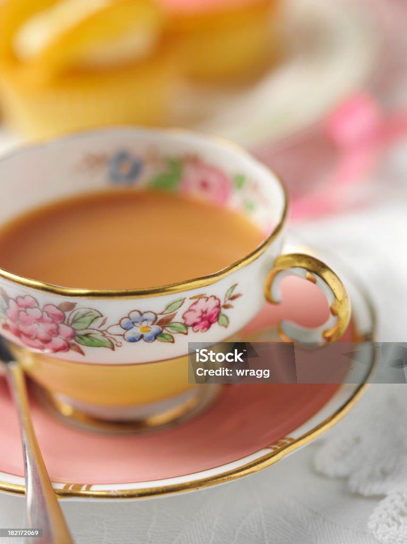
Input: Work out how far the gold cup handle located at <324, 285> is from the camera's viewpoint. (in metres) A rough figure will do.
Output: The depth is 0.28 m.
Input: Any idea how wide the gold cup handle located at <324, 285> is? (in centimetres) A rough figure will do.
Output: That'd be about 2 cm.
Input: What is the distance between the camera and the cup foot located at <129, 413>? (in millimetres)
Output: Its depth is about 295 mm.
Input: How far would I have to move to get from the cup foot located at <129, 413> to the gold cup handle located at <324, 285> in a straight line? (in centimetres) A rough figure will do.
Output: Around 7 cm, point to point.
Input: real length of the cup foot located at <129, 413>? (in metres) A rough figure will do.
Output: I make the cup foot located at <129, 413> about 0.05 m.
